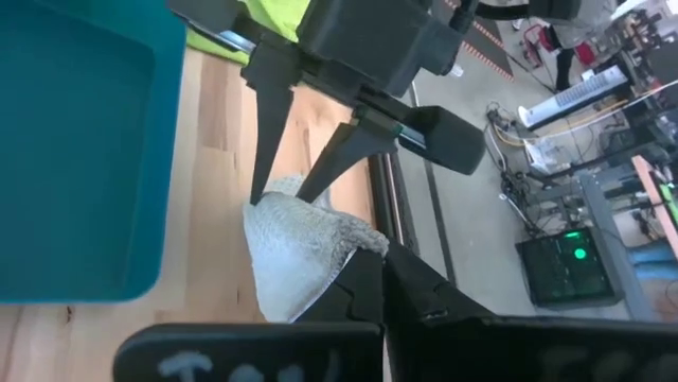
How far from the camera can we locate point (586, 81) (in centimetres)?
307.1

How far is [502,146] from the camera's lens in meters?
2.993

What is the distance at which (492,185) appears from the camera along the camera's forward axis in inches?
104.58

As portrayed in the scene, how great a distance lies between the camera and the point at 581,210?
260.4 cm

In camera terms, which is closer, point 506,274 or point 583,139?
point 506,274

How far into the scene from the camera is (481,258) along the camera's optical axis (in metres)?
2.209

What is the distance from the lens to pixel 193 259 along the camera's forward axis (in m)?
0.289

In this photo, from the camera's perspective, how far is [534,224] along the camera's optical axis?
276.7 centimetres

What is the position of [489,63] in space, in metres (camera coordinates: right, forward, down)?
(1.547, 3.608, -1.373)

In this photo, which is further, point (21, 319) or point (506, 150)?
point (506, 150)

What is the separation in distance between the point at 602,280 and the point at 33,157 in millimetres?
2719

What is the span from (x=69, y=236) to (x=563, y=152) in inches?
146.62

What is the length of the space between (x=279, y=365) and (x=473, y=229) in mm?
2406

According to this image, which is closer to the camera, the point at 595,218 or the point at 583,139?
the point at 595,218

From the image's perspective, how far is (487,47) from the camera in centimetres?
373.5

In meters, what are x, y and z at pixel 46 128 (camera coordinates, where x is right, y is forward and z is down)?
(-0.223, 0.255, -0.048)

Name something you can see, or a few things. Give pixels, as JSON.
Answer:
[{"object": "grey towel", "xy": [317, 244]}]

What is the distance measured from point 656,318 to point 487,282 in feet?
3.376
